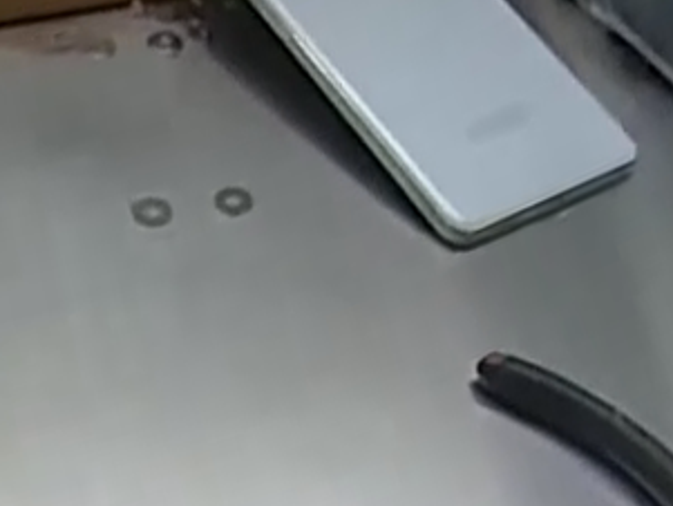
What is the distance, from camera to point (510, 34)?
46.5cm

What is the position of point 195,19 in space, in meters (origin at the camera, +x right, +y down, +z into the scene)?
(-0.047, -0.078, 0.482)

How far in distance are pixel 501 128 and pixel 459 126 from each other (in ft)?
0.047

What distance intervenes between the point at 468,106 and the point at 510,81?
0.020m

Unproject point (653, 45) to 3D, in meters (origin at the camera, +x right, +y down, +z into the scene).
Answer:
(0.102, -0.067, 0.478)

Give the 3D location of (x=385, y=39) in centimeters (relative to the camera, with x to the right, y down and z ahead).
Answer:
(1.5, -6.6, 44.8)

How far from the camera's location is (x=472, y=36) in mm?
459

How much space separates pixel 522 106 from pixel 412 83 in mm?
35

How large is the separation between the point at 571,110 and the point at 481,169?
0.042m

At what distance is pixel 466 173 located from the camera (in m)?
0.427

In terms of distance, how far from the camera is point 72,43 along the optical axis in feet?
1.541

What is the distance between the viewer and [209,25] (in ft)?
1.577

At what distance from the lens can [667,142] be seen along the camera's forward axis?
481 mm

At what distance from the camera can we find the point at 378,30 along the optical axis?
1.479 ft

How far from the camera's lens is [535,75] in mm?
457

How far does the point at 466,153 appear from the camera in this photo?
0.429 meters

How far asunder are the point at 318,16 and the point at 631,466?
0.174 meters

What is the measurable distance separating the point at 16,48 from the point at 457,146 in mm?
147
